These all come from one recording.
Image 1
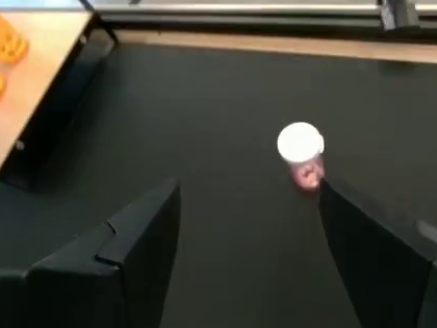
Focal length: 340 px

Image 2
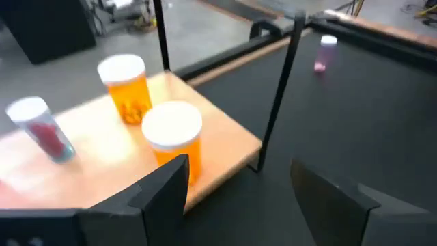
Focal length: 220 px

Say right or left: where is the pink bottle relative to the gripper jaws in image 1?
Right

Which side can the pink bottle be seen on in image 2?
Right

